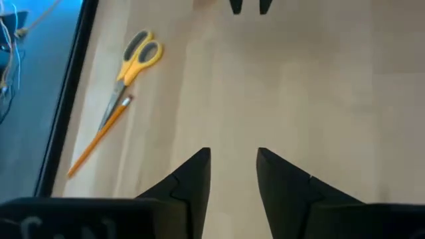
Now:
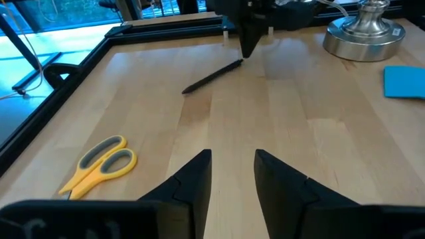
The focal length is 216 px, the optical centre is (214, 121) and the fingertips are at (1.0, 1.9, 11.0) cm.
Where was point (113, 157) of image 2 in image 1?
[145, 49]
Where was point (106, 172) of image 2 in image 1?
[143, 61]
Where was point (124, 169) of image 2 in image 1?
[155, 58]
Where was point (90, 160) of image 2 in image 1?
[130, 52]
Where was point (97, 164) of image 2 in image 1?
[135, 56]
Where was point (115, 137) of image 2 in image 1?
[142, 31]
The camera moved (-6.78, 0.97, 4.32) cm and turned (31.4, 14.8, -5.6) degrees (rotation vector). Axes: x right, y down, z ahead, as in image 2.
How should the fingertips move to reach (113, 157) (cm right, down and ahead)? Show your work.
Same point in image 1: (145, 49)
Lens distortion: small
Without the rotation = (145, 49) rotated by (-31.4, -14.8, 5.6) degrees = (82, 160)
Parallax in x = 82 - 113 = -31 px
Pixels from centre = 82 - 214 = -132 px
Depth = (focal length * move right - pixels from centre * move ahead) / parallax = (216 * (-6.78) - (-132) * 4.32) / (-31) = (-1464.48 - (-570.24)) / (-31) = -894.24 / (-31) = 28.8 cm
Right of the camera ~ -13.6 cm
Down from the camera ~ 4.8 cm
From the fingertips = (right, down, depth) - fingertips = (-13.6, 4.8, 28.8) - (1.0, 1.9, 11.0) = (-14.6, 2.9, 17.8) cm
Is that point where the fingertips would close? no
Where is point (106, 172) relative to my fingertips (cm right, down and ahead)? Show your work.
Same point in image 1: (143, 61)
Lens distortion: small
Without the rotation = (143, 61) rotated by (-31.4, -14.8, 5.6) degrees = (75, 172)
Parallax in x = 75 - 106 = -31 px
Pixels from centre = 75 - 214 = -139 px
Depth = (focal length * move right - pixels from centre * move ahead) / parallax = (216 * (-6.78) - (-139) * 4.32) / (-31) = (-1464.48 - (-600.48)) / (-31) = -864 / (-31) = 27.9 cm
Right of the camera ~ -14.1 cm
Down from the camera ~ 6.6 cm
From the fingertips = (right, down, depth) - fingertips = (-14.1, 6.6, 27.9) - (1.0, 1.9, 11.0) = (-15.1, 4.7, 16.9) cm
Is that point where the fingertips would close? no
